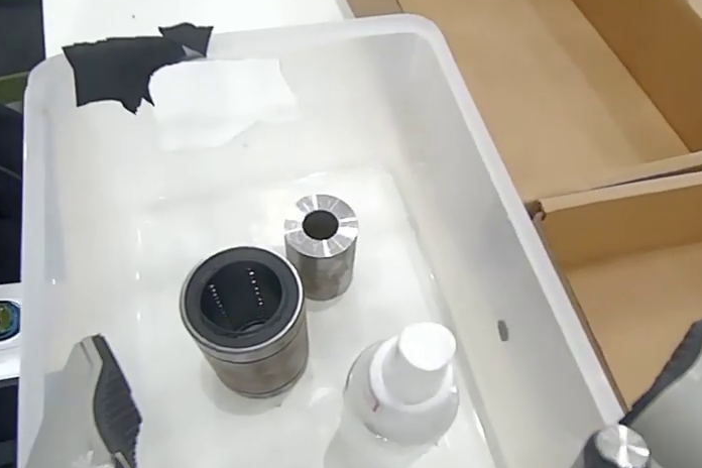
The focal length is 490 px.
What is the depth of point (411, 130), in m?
0.290
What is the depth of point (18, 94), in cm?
97.3
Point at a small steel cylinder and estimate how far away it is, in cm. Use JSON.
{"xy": [323, 246], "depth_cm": 23.9}
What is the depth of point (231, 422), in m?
0.249
